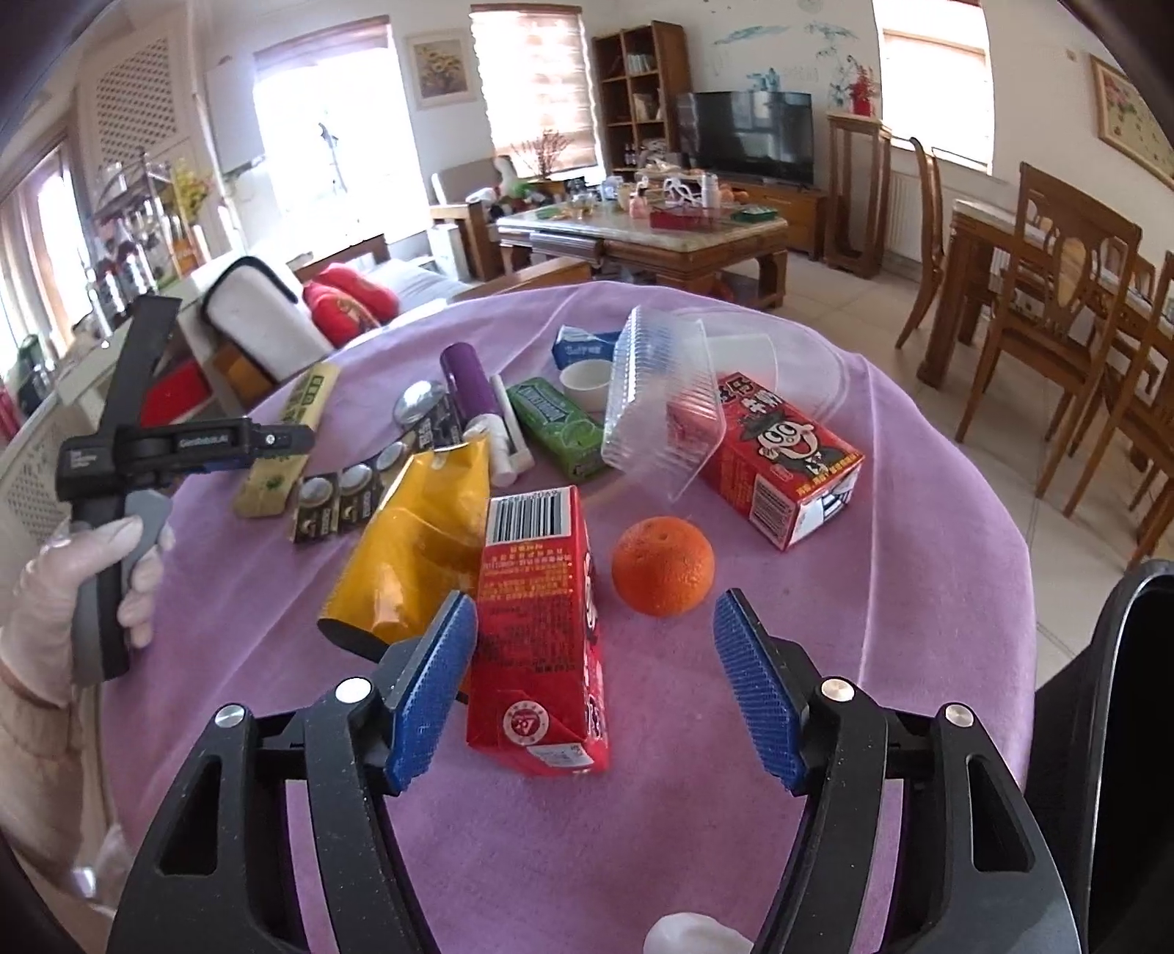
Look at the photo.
Input: From the red snack box near 784,472, how far is the yellow pouch near 417,551, in centimeters? Reply in plain English.
Output: Estimated: 13.9 cm.
Input: open gripper how much for the orange, in centimeters? Reply in plain English.
Output: Roughly 3.6 cm.
Input: If I'm looking through this camera, how far away is the yellow pouch, in centimeters? Reply in plain English.
Output: The depth is 14.0 cm.
